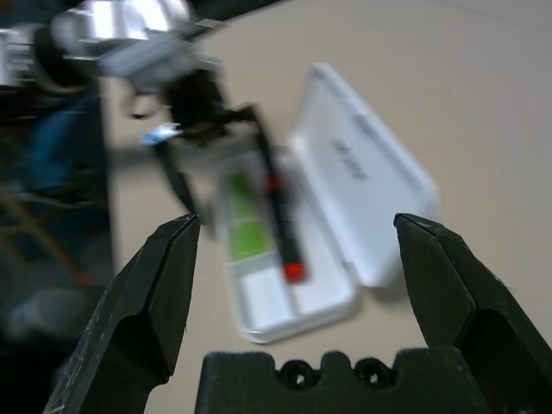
Input: What's the camera's distance to point (310, 28)? No need to be exact.
Output: About 62 cm from the camera.
Input: Could you work out the distance between point (515, 369) and point (474, 197)? No need to be exact.
Output: Close to 25 cm.
Input: Depth reading at point (166, 185)? No need to be exact.
Output: 38 cm or so.
Input: What's the distance to point (342, 299) from the camera position? No need to be exact.
Output: Point (342, 299) sits about 24 cm away.
Input: Tell me by how much point (534, 140) is farther from the camera than point (515, 369). No need to be exact.
Output: Around 25 cm, I think.
Input: the camera and point (393, 309) more than 10 cm apart?
Output: Yes
Input: Depth reading at point (474, 197)? No need to be exact.
Output: Roughly 28 cm.
